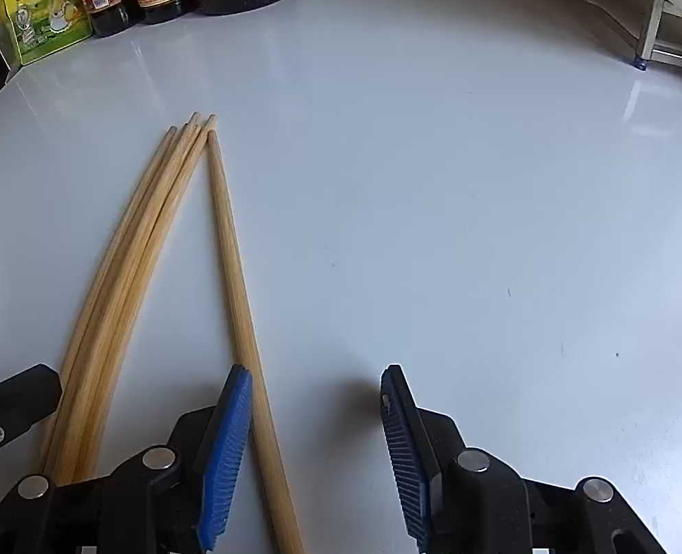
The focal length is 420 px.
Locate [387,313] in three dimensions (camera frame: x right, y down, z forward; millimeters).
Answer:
(16, 13, 147)

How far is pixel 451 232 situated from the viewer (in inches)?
6.49

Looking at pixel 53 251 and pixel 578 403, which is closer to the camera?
pixel 578 403

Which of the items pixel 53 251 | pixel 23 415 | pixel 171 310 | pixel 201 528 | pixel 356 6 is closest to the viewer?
pixel 201 528

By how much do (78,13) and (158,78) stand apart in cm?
26.5

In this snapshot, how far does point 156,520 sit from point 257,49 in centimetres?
30.8

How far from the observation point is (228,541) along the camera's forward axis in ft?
0.347

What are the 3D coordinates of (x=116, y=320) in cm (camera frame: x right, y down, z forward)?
(-8.6, 1.7, 14.6)

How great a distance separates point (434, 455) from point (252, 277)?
10.3 centimetres

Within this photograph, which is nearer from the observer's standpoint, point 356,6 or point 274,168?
point 274,168

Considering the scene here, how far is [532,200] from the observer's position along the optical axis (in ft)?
0.563

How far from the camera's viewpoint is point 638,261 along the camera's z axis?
0.149 m

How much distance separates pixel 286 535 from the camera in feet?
0.348

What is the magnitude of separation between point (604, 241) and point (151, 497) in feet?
0.600

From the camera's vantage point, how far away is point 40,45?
1.254 feet

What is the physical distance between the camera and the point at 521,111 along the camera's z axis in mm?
210

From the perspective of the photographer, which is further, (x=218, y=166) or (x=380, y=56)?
(x=380, y=56)

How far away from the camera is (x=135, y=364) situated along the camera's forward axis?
143 mm

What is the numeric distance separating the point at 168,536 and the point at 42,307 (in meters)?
0.151

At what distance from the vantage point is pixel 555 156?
0.187 m

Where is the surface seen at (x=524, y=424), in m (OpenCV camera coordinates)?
(0.059, 0.046, 0.120)

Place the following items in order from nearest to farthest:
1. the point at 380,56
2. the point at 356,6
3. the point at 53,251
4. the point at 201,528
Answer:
the point at 201,528 < the point at 53,251 < the point at 380,56 < the point at 356,6

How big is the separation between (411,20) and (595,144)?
185 millimetres
